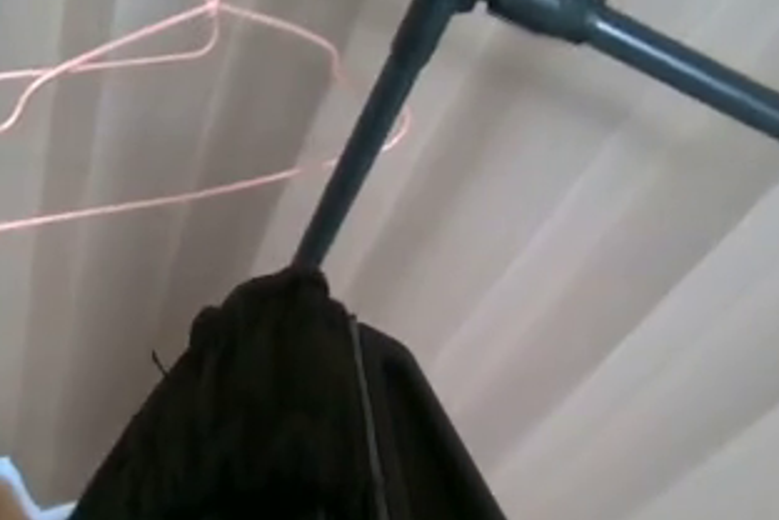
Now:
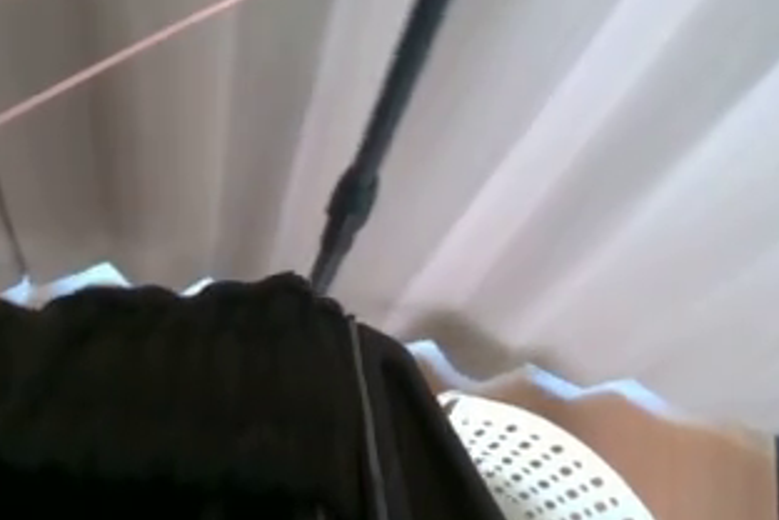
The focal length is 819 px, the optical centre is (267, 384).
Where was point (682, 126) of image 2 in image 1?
[546, 420]
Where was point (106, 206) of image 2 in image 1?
[22, 386]
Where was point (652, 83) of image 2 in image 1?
[523, 378]
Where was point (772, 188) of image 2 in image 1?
[621, 493]
